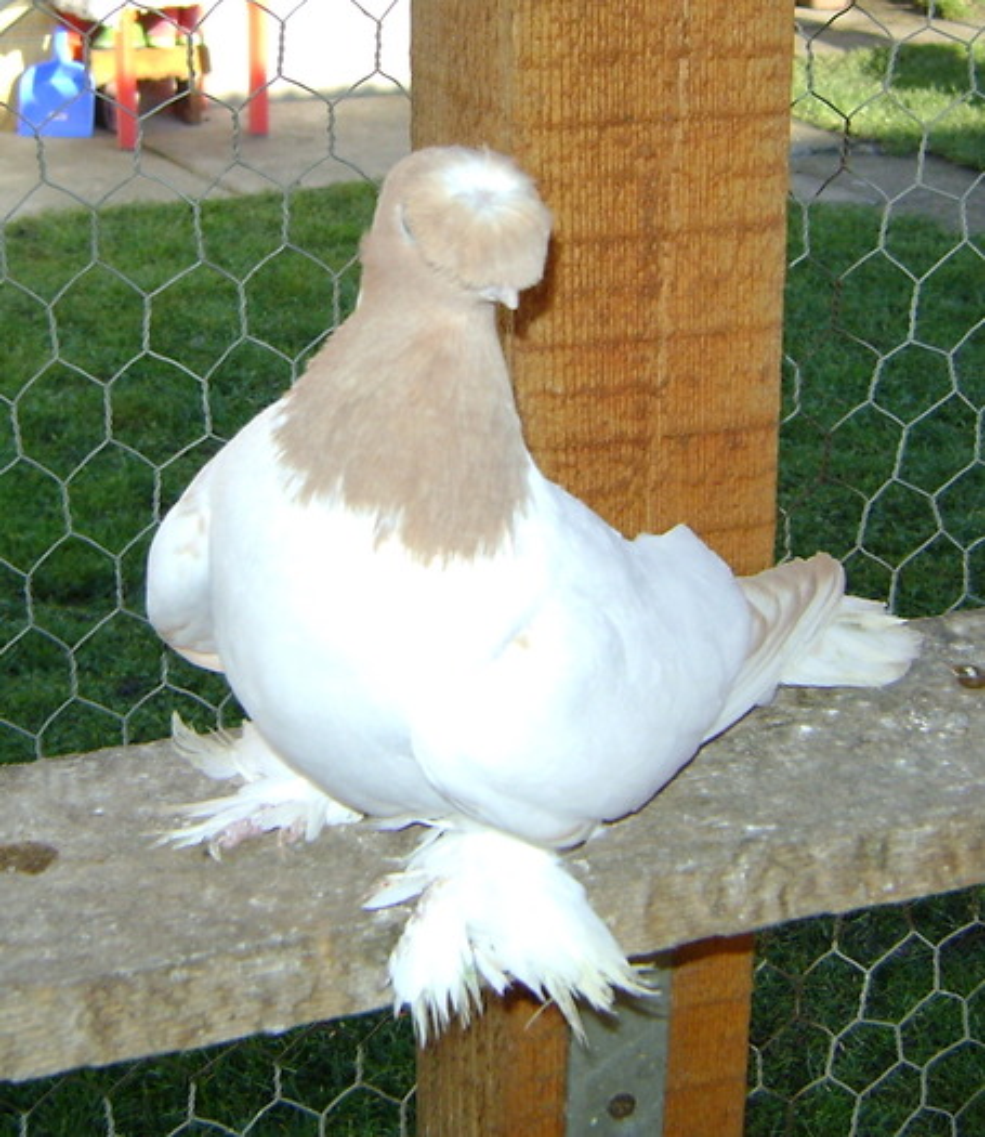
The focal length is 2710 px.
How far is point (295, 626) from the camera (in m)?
0.944
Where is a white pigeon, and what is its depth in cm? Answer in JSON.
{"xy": [466, 616], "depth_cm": 94.3}
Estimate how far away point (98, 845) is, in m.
1.052
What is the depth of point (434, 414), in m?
0.926
